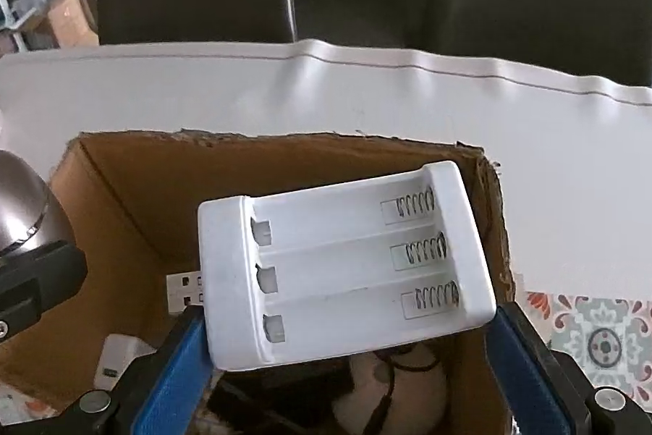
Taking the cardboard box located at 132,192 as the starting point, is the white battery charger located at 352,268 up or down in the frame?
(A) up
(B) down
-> B
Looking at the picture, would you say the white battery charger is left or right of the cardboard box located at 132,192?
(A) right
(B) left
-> A
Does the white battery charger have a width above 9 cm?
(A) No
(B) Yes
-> A
